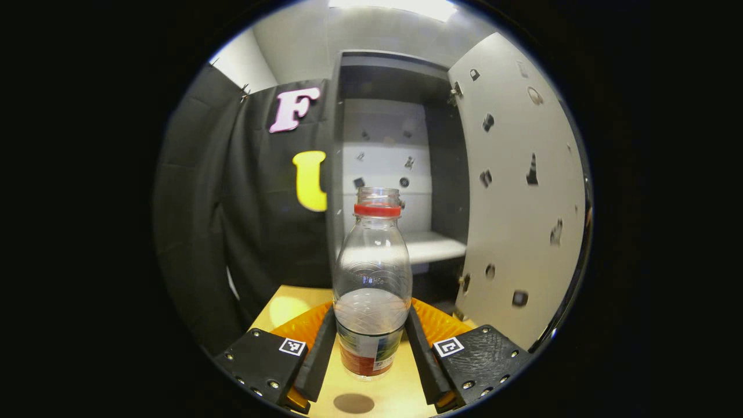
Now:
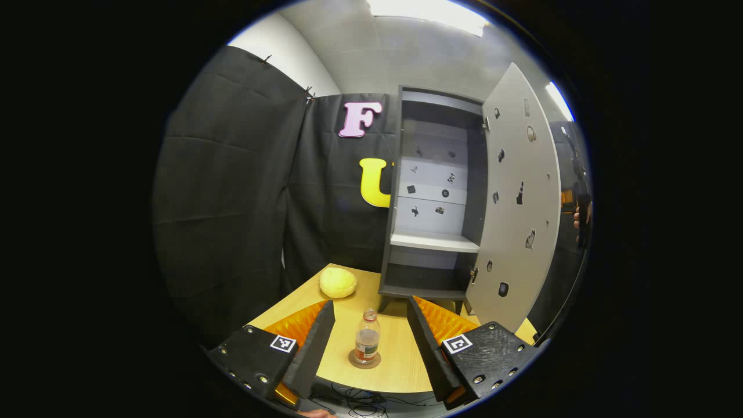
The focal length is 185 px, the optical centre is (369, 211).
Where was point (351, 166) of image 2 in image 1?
[284, 166]
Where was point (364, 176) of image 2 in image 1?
[300, 175]
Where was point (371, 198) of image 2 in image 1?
[310, 200]
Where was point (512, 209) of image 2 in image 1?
[519, 193]
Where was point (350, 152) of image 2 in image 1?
[283, 149]
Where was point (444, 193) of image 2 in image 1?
[403, 181]
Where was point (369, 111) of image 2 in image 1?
[304, 99]
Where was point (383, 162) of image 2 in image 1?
[321, 155]
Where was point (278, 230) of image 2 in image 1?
[218, 254]
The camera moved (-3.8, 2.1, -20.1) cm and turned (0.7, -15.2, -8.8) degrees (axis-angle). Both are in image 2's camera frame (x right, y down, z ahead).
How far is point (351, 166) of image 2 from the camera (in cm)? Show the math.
Match in image 1: (284, 166)
Lens distortion: too large to triangulate
Depth by eye ≈ 112.7 cm
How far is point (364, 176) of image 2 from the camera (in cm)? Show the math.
Match in image 1: (300, 175)
Lens distortion: too large to triangulate
Depth by eye ≈ 109.2 cm
